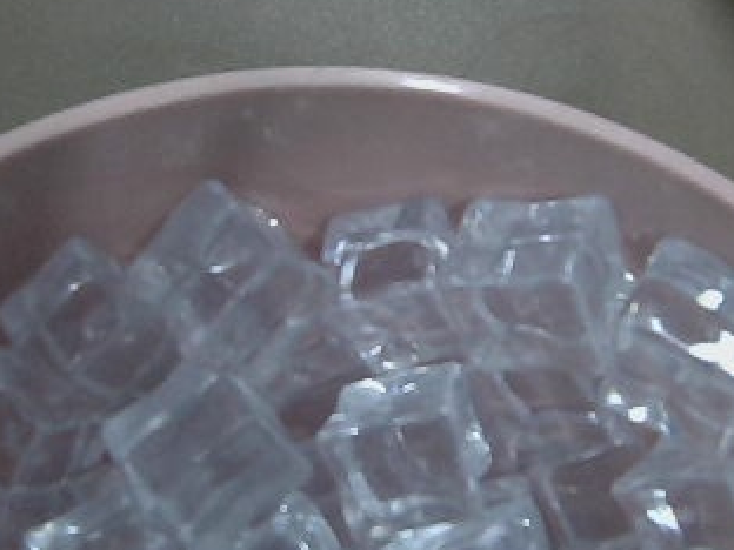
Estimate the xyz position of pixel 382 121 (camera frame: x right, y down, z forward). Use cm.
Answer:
(0.2, -2.3, 16.0)

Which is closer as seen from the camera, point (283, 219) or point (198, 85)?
point (198, 85)

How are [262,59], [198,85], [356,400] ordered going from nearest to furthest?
[198,85] → [356,400] → [262,59]

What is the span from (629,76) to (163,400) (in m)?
0.154

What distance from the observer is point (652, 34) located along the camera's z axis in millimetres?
274

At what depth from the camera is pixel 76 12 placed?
259 millimetres

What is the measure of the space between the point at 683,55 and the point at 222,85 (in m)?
0.159

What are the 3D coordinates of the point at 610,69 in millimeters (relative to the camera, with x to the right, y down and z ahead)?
(60, -51, 270)

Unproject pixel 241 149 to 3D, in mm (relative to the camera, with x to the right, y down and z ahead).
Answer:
(-19, -19, 163)

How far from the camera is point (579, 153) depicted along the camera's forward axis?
0.522ft

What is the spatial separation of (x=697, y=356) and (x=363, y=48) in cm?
12.9

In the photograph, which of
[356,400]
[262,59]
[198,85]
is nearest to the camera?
[198,85]

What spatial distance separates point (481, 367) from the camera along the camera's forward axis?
0.578 feet

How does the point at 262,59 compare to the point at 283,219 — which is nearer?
the point at 283,219

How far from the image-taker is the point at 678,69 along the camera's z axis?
0.272 m

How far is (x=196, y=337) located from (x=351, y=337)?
0.025m

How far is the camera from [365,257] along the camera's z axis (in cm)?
17.7

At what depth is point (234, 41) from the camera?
0.857ft

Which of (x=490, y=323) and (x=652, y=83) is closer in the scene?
(x=490, y=323)

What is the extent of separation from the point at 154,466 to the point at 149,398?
11 millimetres

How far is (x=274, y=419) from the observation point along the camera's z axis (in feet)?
0.566

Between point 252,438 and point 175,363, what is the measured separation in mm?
17

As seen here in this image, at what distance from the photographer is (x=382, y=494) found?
17.3 centimetres
